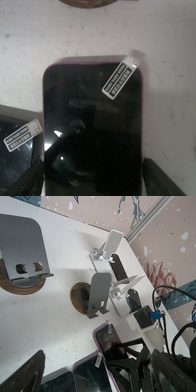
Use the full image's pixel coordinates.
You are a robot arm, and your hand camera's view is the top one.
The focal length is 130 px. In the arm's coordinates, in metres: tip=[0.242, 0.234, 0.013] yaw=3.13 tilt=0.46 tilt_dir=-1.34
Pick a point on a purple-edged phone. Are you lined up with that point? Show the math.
Purple-edged phone: pixel (92, 128)
Where the gripper would land: (93, 165)
Offset right in the picture ≈ 0.000 m
Offset up in the picture ≈ 0.027 m
Picture right, in the arm's axes = (cos(yaw), sin(yaw)) = (cos(3.13), sin(3.13)) = (-1.000, 0.012)
Picture up, in the arm's axes = (-sin(yaw), cos(yaw)) = (-0.012, -1.000)
Move = offset right * picture right + offset up * picture up = 0.000 * (-1.000, 0.012) + 0.027 * (-0.012, -1.000) = (0.000, -0.027) m
New position = tip + move = (0.242, 0.234) + (0.000, -0.027) = (0.242, 0.207) m
Distance to move = sqrt(0.000^2 + (-0.027)^2) = 0.027 m
Lined up (within 0.02 m)? 0.027 >= 0.02, so no
